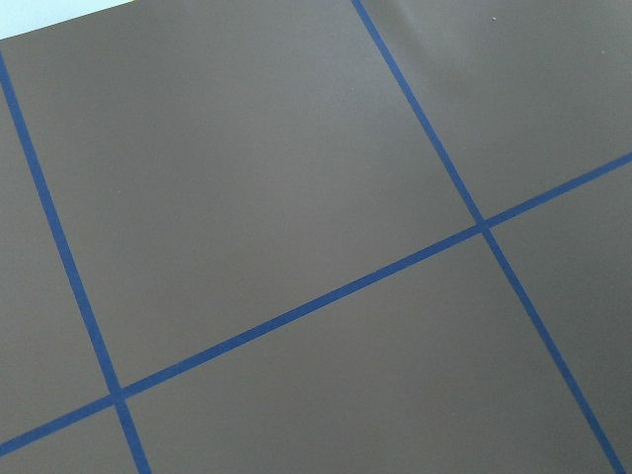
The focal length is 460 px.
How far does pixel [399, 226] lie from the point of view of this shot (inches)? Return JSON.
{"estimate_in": 19.3}
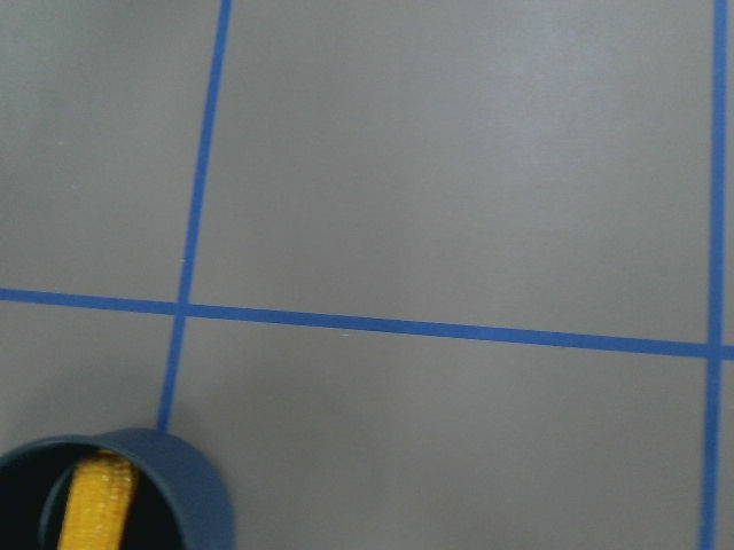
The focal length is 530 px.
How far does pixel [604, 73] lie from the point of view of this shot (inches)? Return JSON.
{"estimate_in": 16.1}
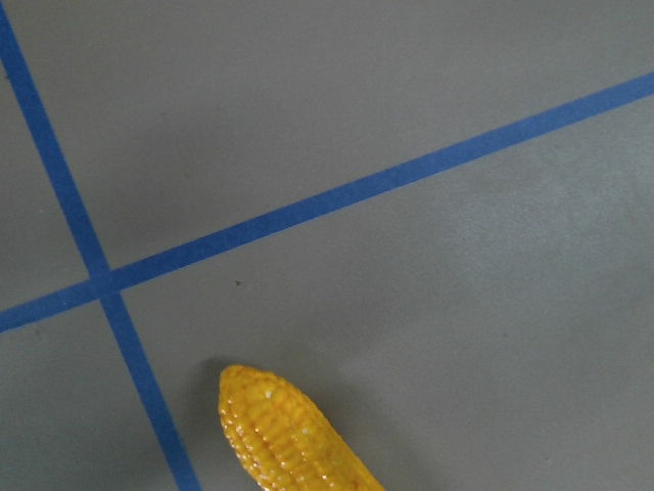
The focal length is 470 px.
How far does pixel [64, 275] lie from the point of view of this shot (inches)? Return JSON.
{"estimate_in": 8.5}
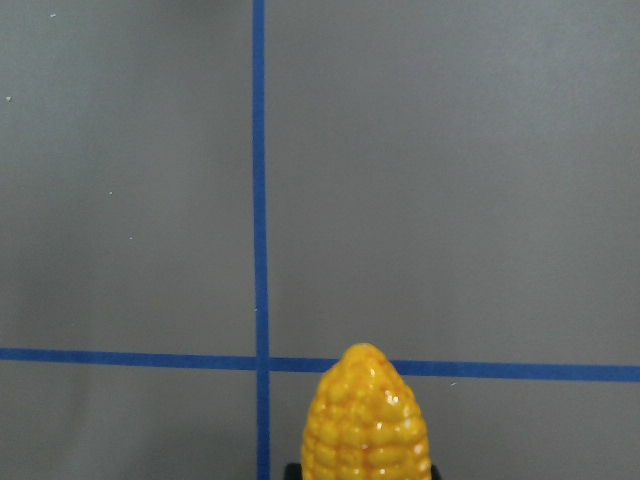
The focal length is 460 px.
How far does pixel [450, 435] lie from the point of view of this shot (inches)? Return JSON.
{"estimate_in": 11.9}
